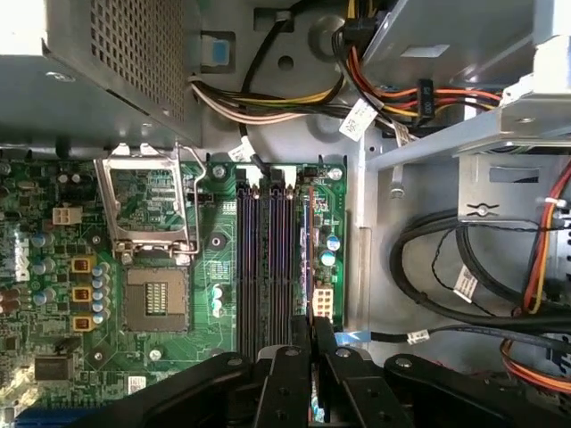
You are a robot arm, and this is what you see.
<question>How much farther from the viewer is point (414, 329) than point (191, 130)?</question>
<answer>4.0 centimeters</answer>
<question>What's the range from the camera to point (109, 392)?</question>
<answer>22.7 centimeters</answer>
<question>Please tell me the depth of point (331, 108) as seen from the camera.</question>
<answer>21.6 centimeters</answer>
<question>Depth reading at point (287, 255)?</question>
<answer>21.7 centimeters</answer>
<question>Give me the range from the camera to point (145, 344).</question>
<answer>22.5 centimeters</answer>
